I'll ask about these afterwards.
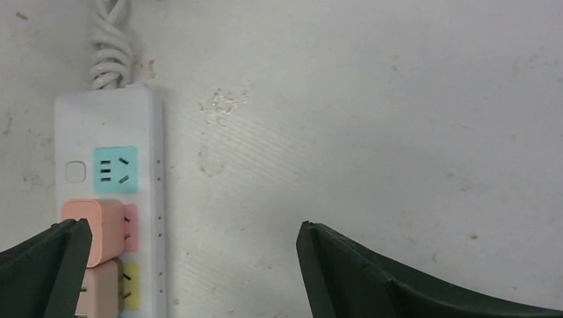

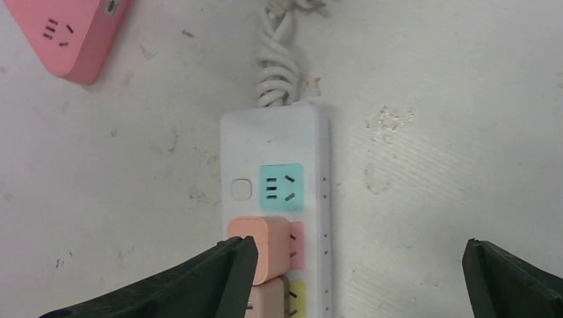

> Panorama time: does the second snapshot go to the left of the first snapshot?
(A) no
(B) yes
(B) yes
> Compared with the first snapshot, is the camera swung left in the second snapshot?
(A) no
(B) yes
(B) yes
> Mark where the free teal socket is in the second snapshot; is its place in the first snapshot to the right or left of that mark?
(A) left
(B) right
(A) left
